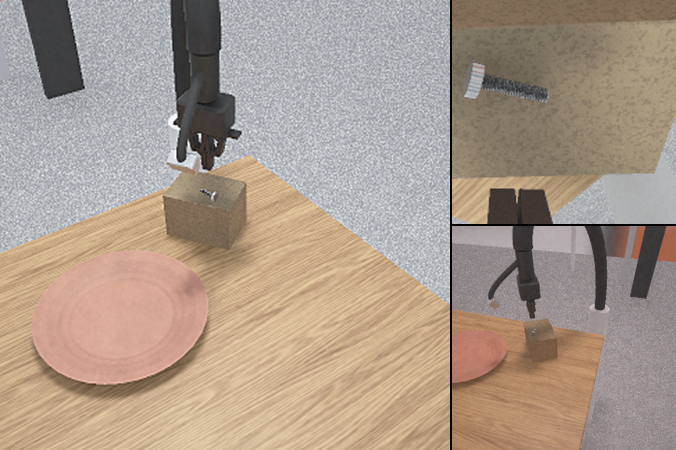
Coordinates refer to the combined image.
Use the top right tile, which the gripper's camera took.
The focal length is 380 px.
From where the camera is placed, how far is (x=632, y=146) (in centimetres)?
19.0

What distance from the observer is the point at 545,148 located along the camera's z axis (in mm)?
181

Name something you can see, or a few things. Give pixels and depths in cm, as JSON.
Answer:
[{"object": "bolt", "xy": [499, 85], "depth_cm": 14.0}, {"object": "box", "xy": [545, 37], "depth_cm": 14.1}]

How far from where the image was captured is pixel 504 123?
0.166 metres

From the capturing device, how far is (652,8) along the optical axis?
0.505 ft
